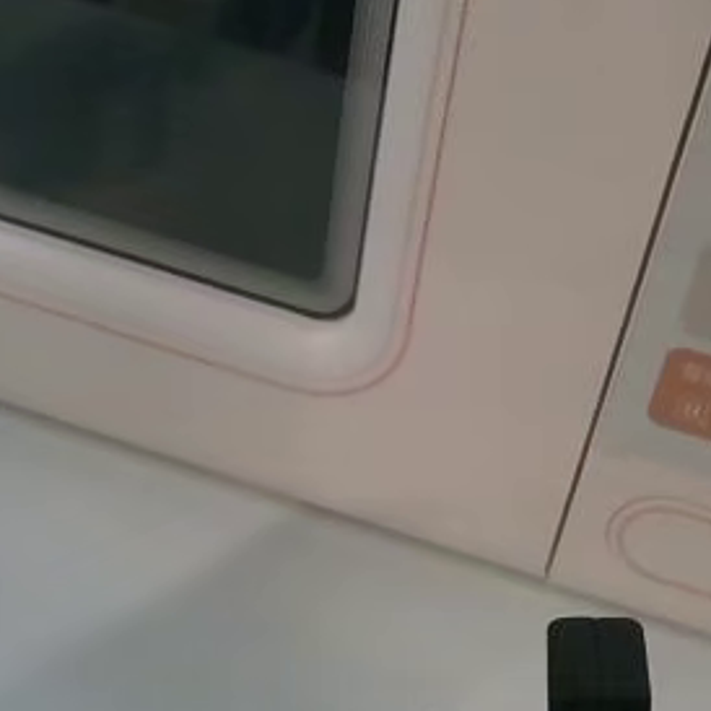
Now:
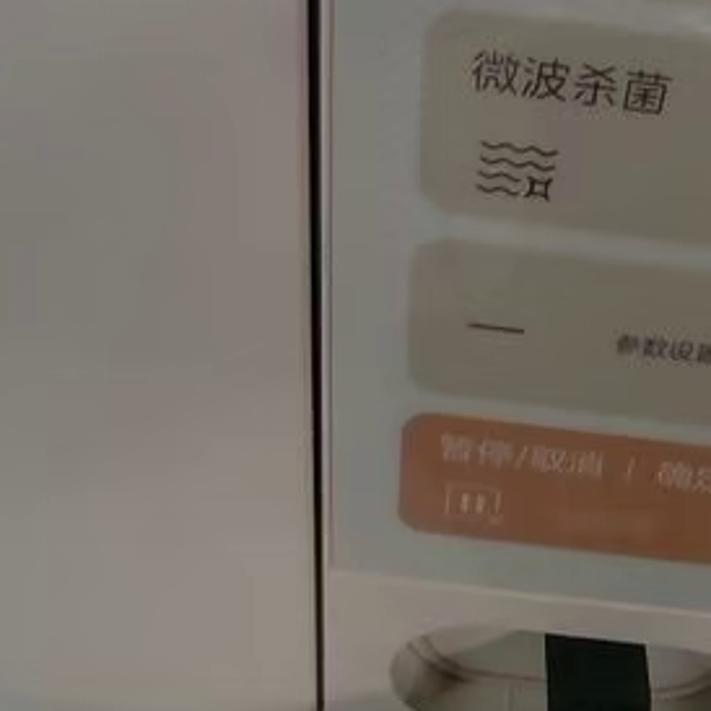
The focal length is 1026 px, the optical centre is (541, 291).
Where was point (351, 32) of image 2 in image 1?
[703, 138]
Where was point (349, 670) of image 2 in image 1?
[580, 522]
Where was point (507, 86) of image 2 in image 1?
out of view
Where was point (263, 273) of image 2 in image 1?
[618, 252]
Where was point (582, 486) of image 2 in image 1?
out of view
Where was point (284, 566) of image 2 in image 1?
[566, 438]
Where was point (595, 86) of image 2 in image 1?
out of view
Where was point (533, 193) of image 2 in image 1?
out of view
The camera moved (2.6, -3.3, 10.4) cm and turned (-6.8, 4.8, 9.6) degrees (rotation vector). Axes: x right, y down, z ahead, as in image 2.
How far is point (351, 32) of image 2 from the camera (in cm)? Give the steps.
Match in image 1: (703, 138)
Lens distortion: small
Corrected for the turn = (703, 138) rotated by (6.8, -4.8, -9.6) degrees = (581, -5)
Disparity in x = 581 - 351 = 230 px
Pixels from centre = 581 - 541 = 40 px
Depth = (focal length * move right - pixels from centre * move ahead) / disparity = (1026 * 2.6 - 40 * 10.4) / 230 = (2667.6 - 416) / 230 = 2251.6 / 230 = 9.8 cm
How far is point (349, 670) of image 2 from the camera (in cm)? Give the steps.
Match in image 1: (580, 522)
Lens distortion: small
Corrected for the turn = (580, 522) rotated by (6.8, -4.8, -9.6) degrees = (522, 395)
Disparity in y = 395 - 670 = -275 px
Pixels from centre = 395 - 291 = 104 px
Depth = (focal length * move down - pixels from centre * move ahead) / disparity = (1026 * (-3.3) - 104 * 10.4) / (-275) = (-3385.8 - 1081.6) / (-275) = -4467.4 / (-275) = 16.2 cm
